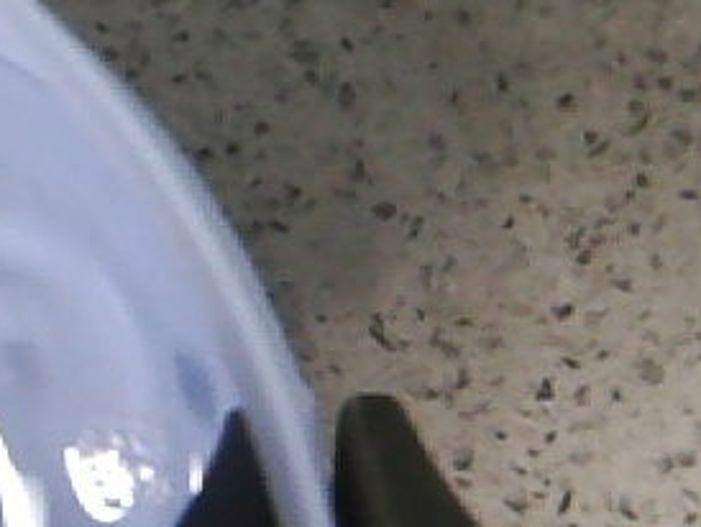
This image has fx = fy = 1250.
Is the spot at column 497, row 62 in excess of 22cm from the lens? Return JSON. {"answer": false}
Looking at this photo, what's the depth of the spot at column 154, row 369? Answer in centimeters. Return JSON. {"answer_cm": 14.0}
Quick check: how far is the spot at column 497, row 62 from the spot at column 402, row 228? Answer in centimeters. Return JSON. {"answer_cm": 2.3}
Guess how far the spot at column 29, row 147 is from the lens. Answer in centimeters. Return JSON. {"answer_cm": 13.5}
